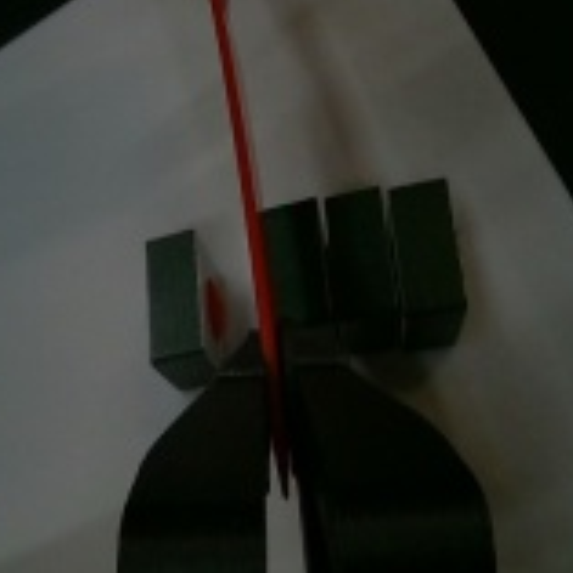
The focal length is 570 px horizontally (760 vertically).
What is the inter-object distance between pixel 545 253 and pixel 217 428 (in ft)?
0.53

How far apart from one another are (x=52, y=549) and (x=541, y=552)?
0.17 meters

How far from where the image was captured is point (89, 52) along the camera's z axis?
0.28 meters

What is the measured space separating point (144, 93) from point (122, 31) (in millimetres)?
36

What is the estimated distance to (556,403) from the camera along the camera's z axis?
19.6 cm

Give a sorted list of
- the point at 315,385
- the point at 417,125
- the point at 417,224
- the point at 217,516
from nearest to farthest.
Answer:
the point at 217,516 < the point at 315,385 < the point at 417,224 < the point at 417,125

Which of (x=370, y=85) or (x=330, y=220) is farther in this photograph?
(x=370, y=85)

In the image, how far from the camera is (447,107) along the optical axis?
0.24 m

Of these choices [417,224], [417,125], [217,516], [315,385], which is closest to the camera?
[217,516]

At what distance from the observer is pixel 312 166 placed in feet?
0.79

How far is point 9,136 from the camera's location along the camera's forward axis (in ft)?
0.91

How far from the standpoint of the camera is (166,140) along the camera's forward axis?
0.26 metres

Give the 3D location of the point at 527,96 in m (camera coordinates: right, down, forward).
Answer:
(0.096, -0.057, 0.231)

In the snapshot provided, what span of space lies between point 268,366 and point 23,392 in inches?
6.36

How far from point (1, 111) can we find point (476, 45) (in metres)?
0.23

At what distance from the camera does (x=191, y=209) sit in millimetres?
244

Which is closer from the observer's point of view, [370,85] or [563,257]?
[563,257]

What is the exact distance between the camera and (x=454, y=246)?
0.19 meters

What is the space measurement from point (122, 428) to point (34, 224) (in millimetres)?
92

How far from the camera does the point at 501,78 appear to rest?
0.24 m

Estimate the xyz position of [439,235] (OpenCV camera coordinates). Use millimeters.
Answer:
(50, -13, 188)

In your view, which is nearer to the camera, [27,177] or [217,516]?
[217,516]

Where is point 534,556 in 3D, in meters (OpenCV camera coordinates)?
(0.078, 0.064, 0.185)
